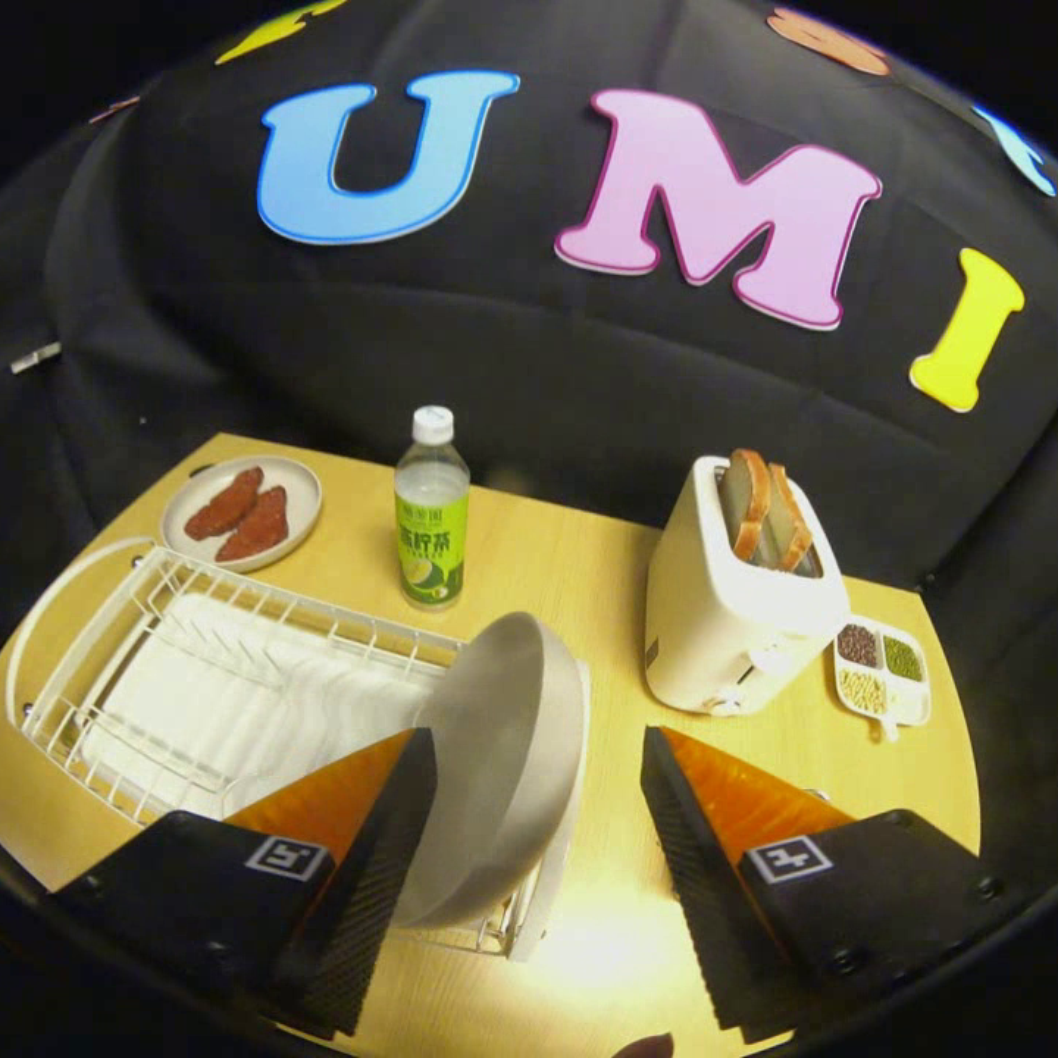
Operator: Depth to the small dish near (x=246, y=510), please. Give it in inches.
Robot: 18.2 in.
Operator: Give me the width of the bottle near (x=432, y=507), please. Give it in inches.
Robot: 2.2 in.
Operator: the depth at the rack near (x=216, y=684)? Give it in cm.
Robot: 32.4 cm.
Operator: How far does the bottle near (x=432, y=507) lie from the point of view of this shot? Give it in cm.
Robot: 34.9 cm.
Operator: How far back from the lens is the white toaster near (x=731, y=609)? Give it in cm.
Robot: 30.7 cm.
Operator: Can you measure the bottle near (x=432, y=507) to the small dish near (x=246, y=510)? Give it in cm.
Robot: 28.0 cm.
